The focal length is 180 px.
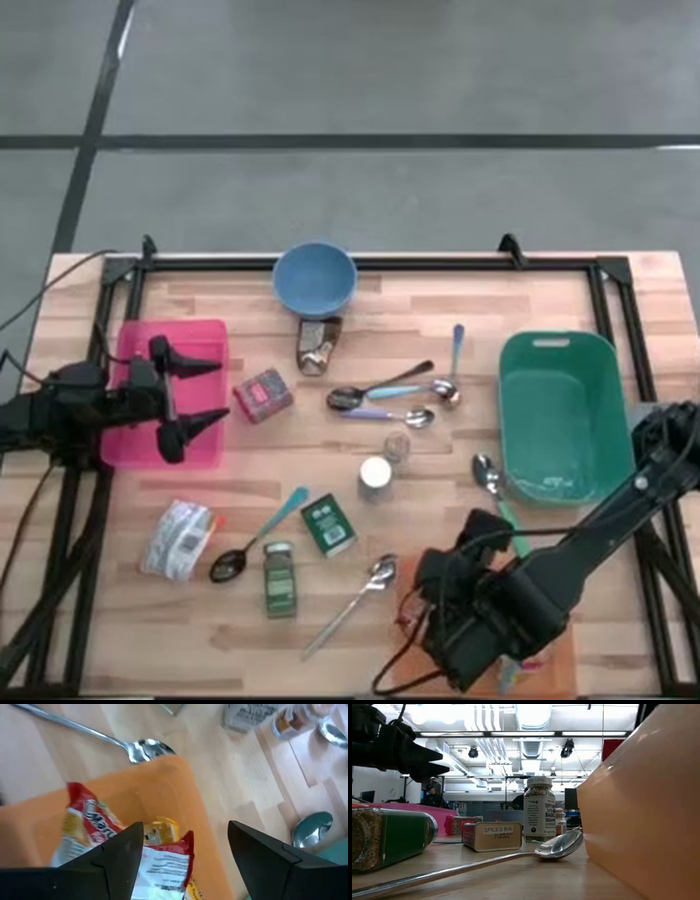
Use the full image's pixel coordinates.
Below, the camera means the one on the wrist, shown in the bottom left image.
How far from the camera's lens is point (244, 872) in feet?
0.312

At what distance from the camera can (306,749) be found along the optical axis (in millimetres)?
252

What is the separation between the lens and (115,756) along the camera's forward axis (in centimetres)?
21.3

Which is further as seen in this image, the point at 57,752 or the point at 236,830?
the point at 57,752

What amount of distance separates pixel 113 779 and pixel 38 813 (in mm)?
83

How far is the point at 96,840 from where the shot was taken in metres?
0.129

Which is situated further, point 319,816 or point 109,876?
point 319,816

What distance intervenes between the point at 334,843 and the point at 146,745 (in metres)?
0.290

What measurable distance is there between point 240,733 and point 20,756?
0.269 metres

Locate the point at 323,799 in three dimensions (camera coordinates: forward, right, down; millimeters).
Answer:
(251, 214, -2)

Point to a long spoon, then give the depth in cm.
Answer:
[138,748], 20.4 cm

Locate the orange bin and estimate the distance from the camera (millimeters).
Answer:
(179, 785), 223 millimeters

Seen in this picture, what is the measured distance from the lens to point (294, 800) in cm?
24.5

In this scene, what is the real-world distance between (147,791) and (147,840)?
0.061 metres

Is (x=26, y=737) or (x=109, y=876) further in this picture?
(x=26, y=737)

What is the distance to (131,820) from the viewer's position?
0.211 meters

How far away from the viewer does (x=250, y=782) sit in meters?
0.237

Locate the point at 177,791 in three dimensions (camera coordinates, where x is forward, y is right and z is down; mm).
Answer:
(222, 6, -11)

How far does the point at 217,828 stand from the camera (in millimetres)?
227
